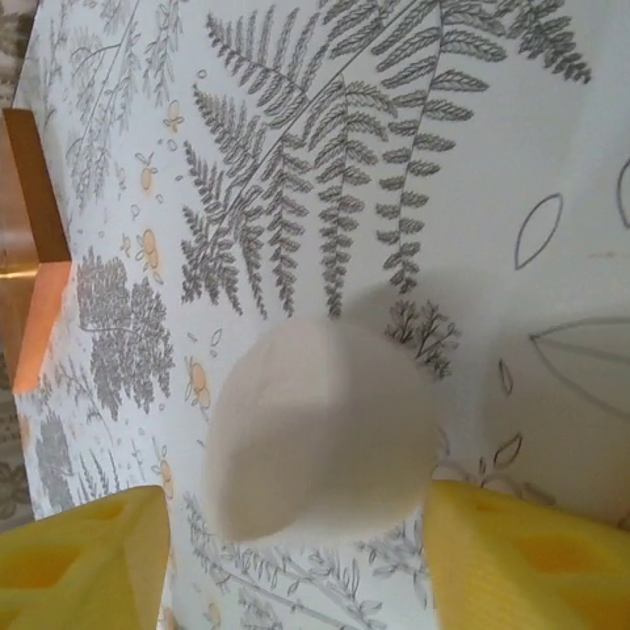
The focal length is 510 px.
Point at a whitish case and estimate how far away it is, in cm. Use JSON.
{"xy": [319, 446], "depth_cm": 9.2}
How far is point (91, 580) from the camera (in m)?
0.06
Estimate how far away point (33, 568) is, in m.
0.07
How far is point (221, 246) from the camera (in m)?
0.16
